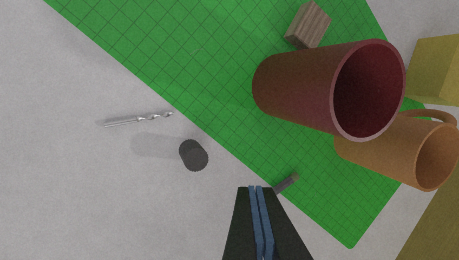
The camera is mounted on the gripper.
Q1. With respect to the gripper, is the block at (308,26) located on the left or on the right?
A1. Right.

Q2. Is the mug at (405,148) leftward or rightward of the gripper?
A2. Right.

Q3. Is the mug at (355,92) on the gripper's right or left side?
A3. Right.

Q4. Teleop check — nudging the hand 0.25 m forward, would it still be short of the drill bit? Return a boolean.
A4. False

Q5. what's the side-to-side gap from the fingers to the cap
I need it in meters. Roughly is fine.
A5. Left: 0.04 m.

Q6. As seen by the hand camera, should the hand move up or down to line up on the surface at (110,89)?
A6. Up.

